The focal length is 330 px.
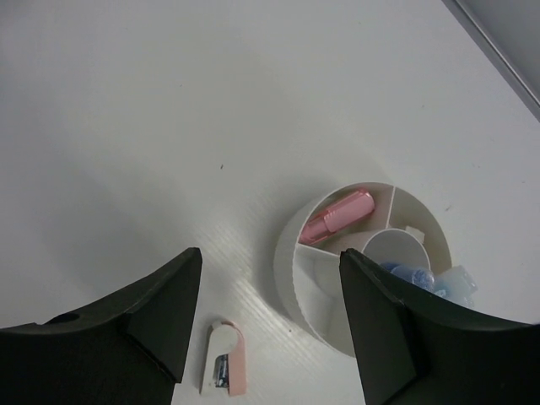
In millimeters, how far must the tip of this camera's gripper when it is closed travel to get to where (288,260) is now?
125

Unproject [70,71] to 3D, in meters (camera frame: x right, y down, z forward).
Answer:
(-0.202, -0.133, 0.322)

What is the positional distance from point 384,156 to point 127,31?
1.028 ft

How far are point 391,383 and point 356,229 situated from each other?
0.231 meters

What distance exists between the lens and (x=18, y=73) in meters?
0.310

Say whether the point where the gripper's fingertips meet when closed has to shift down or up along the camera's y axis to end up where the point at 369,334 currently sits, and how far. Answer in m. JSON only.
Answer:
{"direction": "down", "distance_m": 0.019}

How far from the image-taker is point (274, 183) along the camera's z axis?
356 millimetres

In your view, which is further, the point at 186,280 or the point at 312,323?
the point at 312,323

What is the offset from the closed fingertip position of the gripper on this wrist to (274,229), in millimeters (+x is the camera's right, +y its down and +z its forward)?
(1, 3, 200)

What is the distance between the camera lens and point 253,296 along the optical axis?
0.333 metres

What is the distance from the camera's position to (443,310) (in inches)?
3.04

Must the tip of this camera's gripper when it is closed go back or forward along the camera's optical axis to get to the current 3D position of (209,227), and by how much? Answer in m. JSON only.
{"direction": "forward", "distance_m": 0.184}

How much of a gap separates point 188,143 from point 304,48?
181 mm

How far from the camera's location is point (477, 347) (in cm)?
5.0

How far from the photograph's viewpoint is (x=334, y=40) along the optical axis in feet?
1.324

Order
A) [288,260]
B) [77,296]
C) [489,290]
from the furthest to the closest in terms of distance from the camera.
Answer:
[489,290] → [77,296] → [288,260]

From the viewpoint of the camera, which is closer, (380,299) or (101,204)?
(380,299)

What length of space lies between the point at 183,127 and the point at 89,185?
105mm

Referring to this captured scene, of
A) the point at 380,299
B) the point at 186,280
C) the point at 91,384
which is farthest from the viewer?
the point at 186,280

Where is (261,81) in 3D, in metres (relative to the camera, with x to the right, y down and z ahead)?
(-0.016, -0.140, 0.371)

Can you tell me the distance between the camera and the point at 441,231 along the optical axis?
29.0 centimetres

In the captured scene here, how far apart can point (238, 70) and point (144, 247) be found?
0.213 meters

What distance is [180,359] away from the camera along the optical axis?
0.374 ft

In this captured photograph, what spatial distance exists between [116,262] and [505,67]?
565 millimetres

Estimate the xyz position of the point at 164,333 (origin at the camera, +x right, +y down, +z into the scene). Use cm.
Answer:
(-3.3, 3.7, 9.6)

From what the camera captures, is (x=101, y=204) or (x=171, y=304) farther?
(x=101, y=204)

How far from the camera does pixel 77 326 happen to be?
64mm
